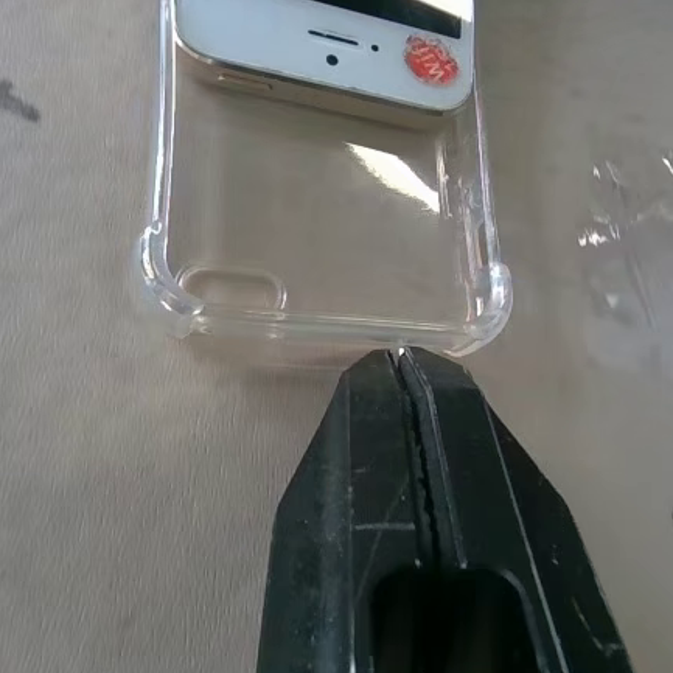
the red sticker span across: 12 mm
